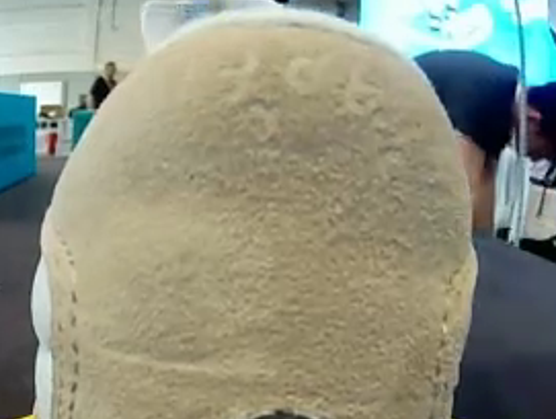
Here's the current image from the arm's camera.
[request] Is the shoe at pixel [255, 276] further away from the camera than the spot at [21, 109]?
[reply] No.
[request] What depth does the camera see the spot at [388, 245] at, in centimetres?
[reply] 6.0 centimetres.
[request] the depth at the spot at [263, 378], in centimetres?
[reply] 5.3 centimetres.
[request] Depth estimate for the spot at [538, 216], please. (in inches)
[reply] 104.1 inches.
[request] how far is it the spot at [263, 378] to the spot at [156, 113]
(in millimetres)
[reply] 39 millimetres.
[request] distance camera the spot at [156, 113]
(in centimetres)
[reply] 5.8 centimetres.
